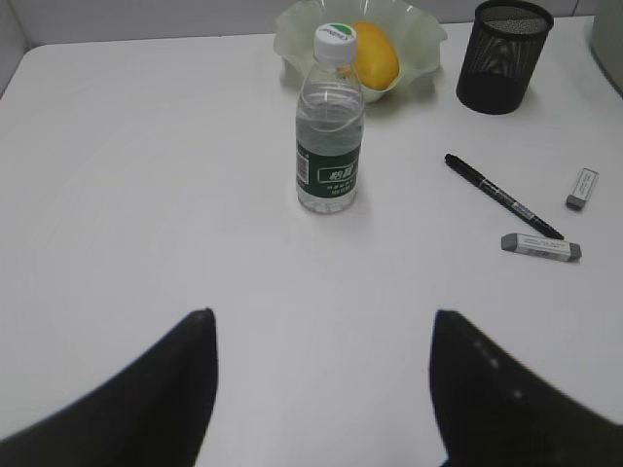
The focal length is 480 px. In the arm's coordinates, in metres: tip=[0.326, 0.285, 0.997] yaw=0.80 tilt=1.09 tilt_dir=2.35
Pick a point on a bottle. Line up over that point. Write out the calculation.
Bottle: at (329, 111)
Spot straight below the gripper: below the image
Gap right in the image: about 0.014 m
Gap up in the image: about 0.257 m
Image right, in the arm's axes = (cos(yaw), sin(yaw)) = (cos(0.80), sin(0.80)) = (0.697, 0.717)
Image up, in the arm's axes = (-sin(yaw), cos(yaw)) = (-0.717, 0.697)
Move = gap right * image right + gap up * image up = 0.014 * (0.697, 0.717) + 0.257 * (-0.717, 0.697) = (-0.175, 0.189) m
New position = tip + move = (0.326, 0.285) + (-0.175, 0.189) = (0.151, 0.474) m
Length of the move = sqrt((-0.175)^2 + 0.189^2) = 0.258 m
Lined up to begin with (within 0.02 m)? 0.258 >= 0.02, so no
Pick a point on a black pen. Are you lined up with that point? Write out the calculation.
Black pen: at (463, 169)
Spot straight below the gripper: below the image
Gap right in the image: about 0.160 m
Gap up in the image: about 0.310 m
Image right, in the arm's axes = (cos(yaw), sin(yaw)) = (cos(0.80), sin(0.80)) = (0.697, 0.717)
Image up, in the arm's axes = (-sin(yaw), cos(yaw)) = (-0.717, 0.697)
Move = gap right * image right + gap up * image up = 0.160 * (0.697, 0.717) + 0.310 * (-0.717, 0.697) = (-0.111, 0.331) m
New position = tip + move = (0.326, 0.285) + (-0.111, 0.331) = (0.215, 0.616) m
Length of the move = sqrt((-0.111)^2 + 0.331^2) = 0.349 m
Lined up (within 0.02 m)? 0.349 >= 0.02, so no
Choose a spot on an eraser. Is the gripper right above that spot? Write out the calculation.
Eraser: at (541, 247)
Spot straight below the gripper: below the image
Gap right in the image: about 0.207 m
Gap up in the image: about 0.209 m
Image right, in the arm's axes = (cos(yaw), sin(yaw)) = (cos(0.80), sin(0.80)) = (0.697, 0.717)
Image up, in the arm's axes = (-sin(yaw), cos(yaw)) = (-0.717, 0.697)
Move = gap right * image right + gap up * image up = 0.207 * (0.697, 0.717) + 0.209 * (-0.717, 0.697) = (-0.006, 0.294) m
New position = tip + move = (0.326, 0.285) + (-0.006, 0.294) = (0.320, 0.579) m
Length of the move = sqrt((-0.006)^2 + 0.294^2) = 0.294 m
Lined up (within 0.02 m)? 0.294 >= 0.02, so no
